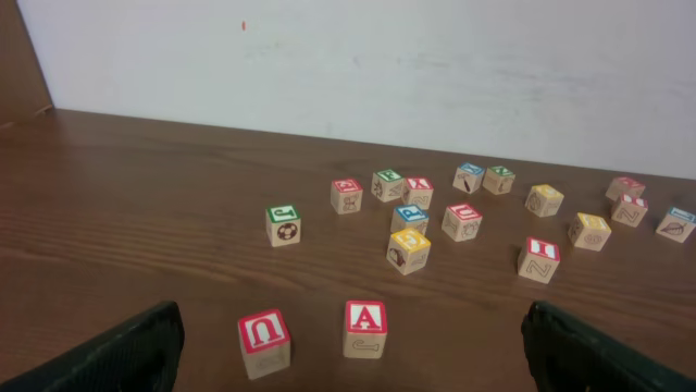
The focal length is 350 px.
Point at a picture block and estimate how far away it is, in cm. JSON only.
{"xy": [284, 221], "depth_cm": 35.6}
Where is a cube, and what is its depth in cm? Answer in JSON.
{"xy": [409, 245], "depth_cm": 34.2}
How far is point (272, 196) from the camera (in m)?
0.448
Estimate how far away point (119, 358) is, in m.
0.074
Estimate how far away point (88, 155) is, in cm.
49.4
